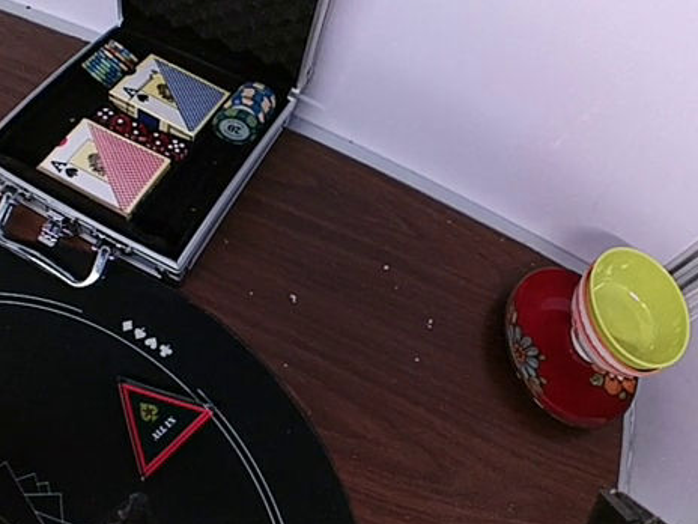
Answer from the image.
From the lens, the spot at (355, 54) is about 16.8 inches away.
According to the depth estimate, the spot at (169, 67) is 16.8 inches from the camera.
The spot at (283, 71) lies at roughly 17.4 inches from the camera.
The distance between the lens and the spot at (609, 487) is 14.9 inches.
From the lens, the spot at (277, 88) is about 17.4 inches away.
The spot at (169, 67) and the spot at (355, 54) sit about 6.8 inches from each other.
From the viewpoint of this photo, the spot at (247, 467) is 12.1 inches away.
